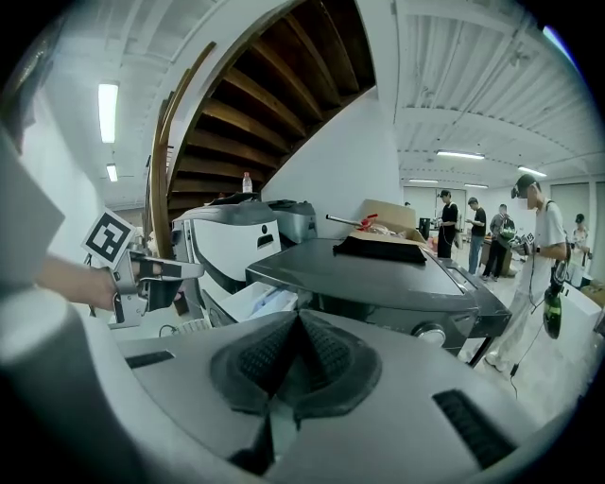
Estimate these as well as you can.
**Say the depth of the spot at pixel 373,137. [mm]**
approximately 1322 mm

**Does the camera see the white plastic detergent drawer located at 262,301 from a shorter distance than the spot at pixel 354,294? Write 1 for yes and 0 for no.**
0

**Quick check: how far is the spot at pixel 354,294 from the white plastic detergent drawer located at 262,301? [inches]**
approximately 8.9 in

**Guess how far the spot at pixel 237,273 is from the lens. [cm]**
approximately 66.0 cm

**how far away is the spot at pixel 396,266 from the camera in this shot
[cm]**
approximately 38.6 cm

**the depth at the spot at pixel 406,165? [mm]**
approximately 3600 mm

